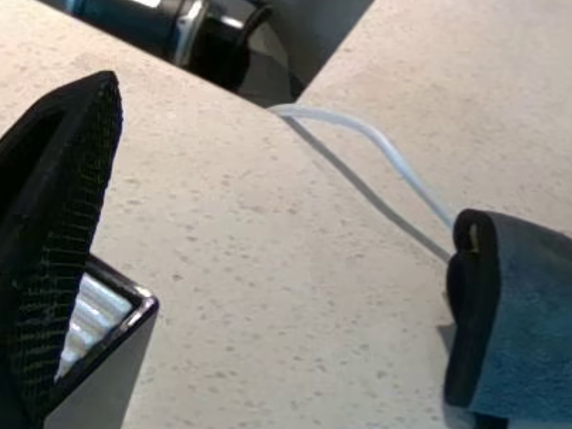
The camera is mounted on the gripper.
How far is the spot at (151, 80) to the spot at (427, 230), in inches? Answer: 6.3 inches
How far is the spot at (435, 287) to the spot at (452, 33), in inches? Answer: 9.8 inches
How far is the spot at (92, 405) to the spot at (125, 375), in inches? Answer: 0.5 inches
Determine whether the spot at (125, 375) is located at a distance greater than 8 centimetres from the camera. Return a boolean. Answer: True
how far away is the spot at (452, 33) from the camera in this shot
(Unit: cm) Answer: 61.4 centimetres
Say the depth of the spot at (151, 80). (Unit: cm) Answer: 47.4 centimetres
